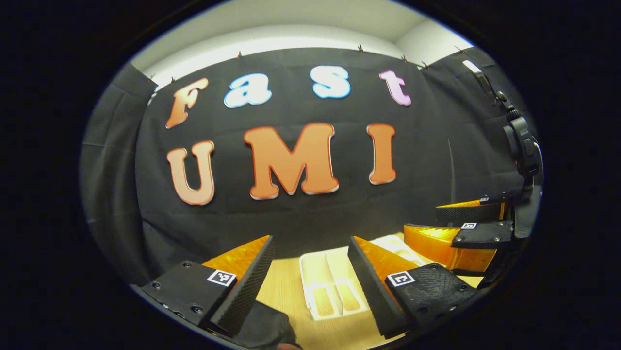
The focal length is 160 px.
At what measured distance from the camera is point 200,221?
23.44 inches

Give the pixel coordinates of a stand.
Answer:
[521, 141]

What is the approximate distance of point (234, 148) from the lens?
58.6 centimetres

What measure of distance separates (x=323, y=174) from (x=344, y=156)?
5.02 inches

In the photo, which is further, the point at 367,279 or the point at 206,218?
the point at 206,218

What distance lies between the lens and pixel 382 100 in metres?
0.632

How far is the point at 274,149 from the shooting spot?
599 millimetres

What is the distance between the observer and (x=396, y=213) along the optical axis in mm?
709

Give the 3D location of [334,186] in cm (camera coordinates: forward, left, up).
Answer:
(63.9, -10.6, -4.0)

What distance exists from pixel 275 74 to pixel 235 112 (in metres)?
0.290

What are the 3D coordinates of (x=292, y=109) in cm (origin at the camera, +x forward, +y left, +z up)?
(59.7, 7.1, 32.7)

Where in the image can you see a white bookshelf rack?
(322, 284)

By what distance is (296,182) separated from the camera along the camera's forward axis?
2.030 ft

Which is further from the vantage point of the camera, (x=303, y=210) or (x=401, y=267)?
(x=303, y=210)

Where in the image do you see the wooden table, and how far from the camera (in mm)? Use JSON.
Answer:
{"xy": [284, 291], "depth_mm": 418}

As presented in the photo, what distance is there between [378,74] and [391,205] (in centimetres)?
81.3

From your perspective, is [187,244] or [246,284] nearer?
[246,284]

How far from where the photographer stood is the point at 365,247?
4.70 inches

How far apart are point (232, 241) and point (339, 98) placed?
91.7 centimetres

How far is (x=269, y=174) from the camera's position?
60.6 cm
